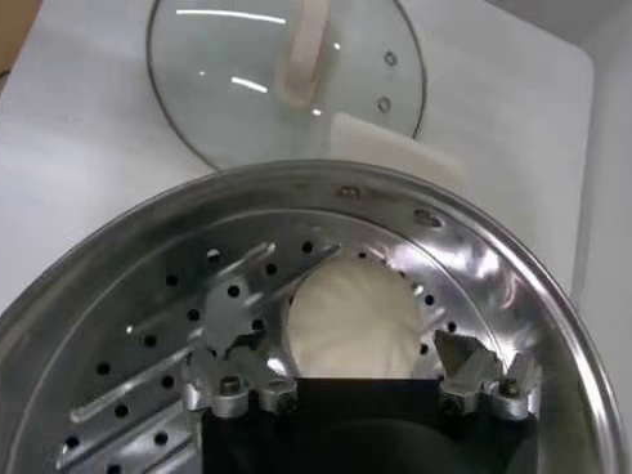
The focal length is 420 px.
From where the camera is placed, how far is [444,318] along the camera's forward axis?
25.9 cm

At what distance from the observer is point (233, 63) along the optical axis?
16.49 inches

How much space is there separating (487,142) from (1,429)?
1.551 feet

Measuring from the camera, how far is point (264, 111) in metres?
0.415

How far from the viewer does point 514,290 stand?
0.216 metres

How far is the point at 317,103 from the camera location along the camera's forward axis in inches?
16.80

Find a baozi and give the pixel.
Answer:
(350, 322)

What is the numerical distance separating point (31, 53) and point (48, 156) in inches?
3.81

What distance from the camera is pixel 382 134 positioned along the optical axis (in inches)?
8.50

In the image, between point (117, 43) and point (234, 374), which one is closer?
point (234, 374)

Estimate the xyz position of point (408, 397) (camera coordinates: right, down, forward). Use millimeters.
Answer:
(34, 59, 153)

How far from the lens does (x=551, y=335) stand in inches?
8.06

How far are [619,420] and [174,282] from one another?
23.6 centimetres

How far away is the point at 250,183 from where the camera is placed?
21.8 cm

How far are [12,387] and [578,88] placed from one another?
621mm

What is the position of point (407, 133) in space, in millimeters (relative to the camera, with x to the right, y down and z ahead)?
(95, -107, 435)

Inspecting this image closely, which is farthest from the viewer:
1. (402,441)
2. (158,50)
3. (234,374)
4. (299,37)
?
(158,50)

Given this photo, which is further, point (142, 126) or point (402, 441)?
point (142, 126)
